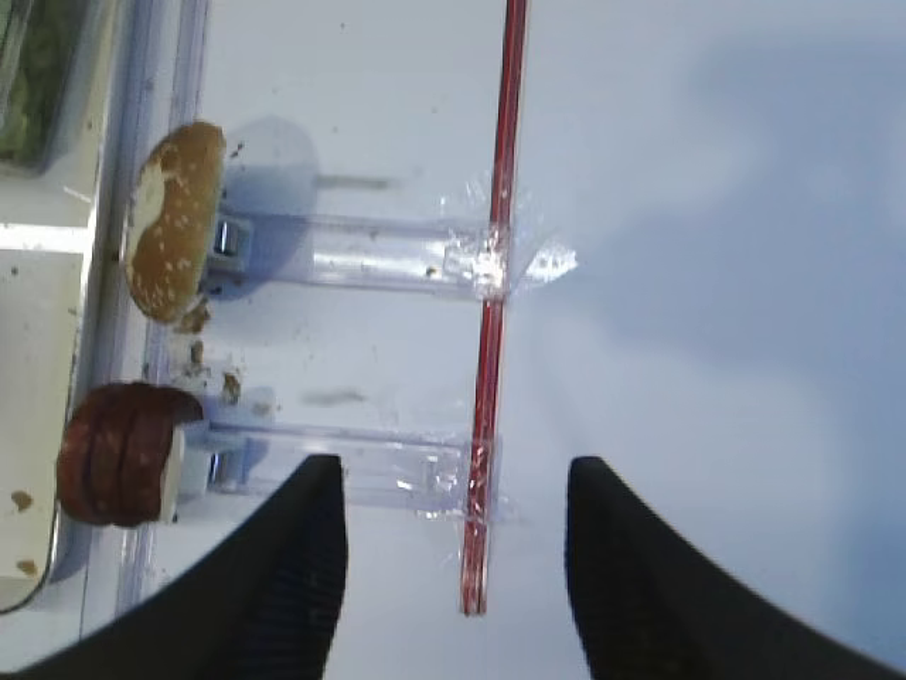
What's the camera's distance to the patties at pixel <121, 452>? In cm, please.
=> 28.6 centimetres
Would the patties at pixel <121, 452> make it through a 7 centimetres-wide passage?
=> yep
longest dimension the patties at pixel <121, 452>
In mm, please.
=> 62 millimetres
